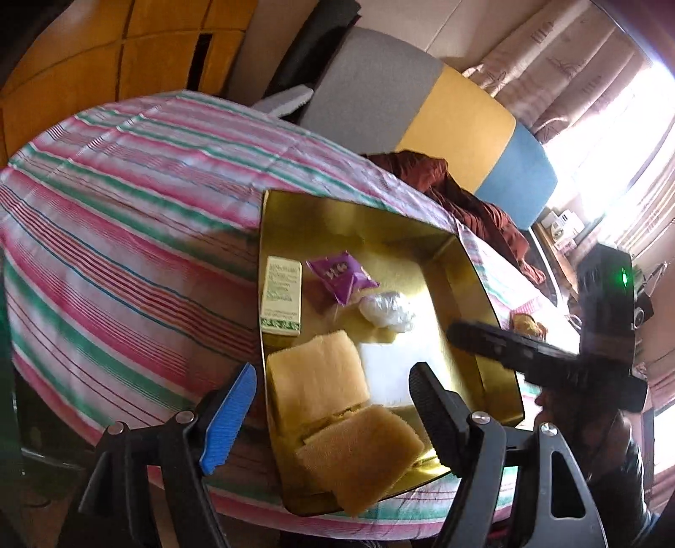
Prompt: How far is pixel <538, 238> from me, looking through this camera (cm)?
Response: About 107.8 cm

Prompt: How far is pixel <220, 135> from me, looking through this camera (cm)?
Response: About 35.6 cm

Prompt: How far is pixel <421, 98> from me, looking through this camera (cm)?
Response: About 72.1 cm

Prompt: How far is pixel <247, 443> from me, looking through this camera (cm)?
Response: About 16.7 cm

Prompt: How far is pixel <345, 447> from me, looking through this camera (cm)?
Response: About 12.3 cm

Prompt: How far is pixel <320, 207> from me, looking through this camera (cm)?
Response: About 27.9 cm

